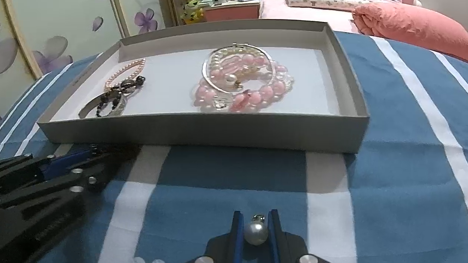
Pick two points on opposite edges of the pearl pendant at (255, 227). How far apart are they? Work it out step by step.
Real span ≈ 1.8 cm
Edges: (255, 214), (255, 246)
Span in pixels = 246 − 214 = 32 px
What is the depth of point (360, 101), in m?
0.146
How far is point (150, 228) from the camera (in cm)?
13.0
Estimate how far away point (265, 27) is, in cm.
26.9
